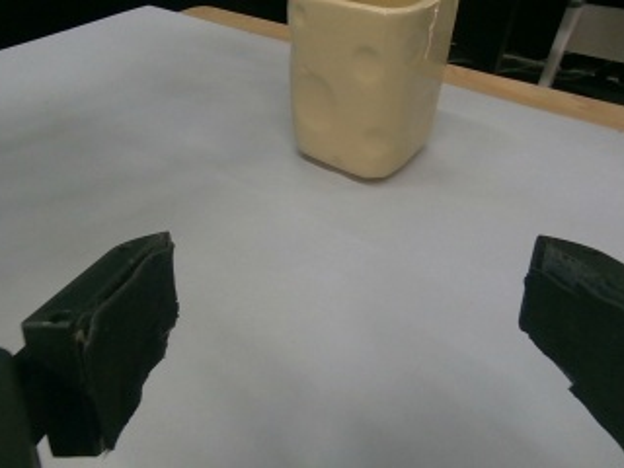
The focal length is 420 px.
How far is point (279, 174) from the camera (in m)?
0.30
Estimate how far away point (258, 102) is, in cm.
37.7
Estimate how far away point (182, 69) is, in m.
0.43
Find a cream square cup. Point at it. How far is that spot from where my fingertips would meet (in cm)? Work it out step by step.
Where the fingertips would meet: at (338, 265), depth: about 11.2 cm
Cream square cup: at (371, 43), depth: about 22.4 cm
Ahead = object depth - fingertip depth = 22.4 - 11.2 = 11.2 cm
Right of the fingertips: about 2.7 cm
Down from the fingertips: about -10.9 cm
Distance = sqrt(ahead^2 + right^2 + down^2) = sqrt(11.2^2 + 2.7^2 + (-10.9)^2) = 15.9 cm
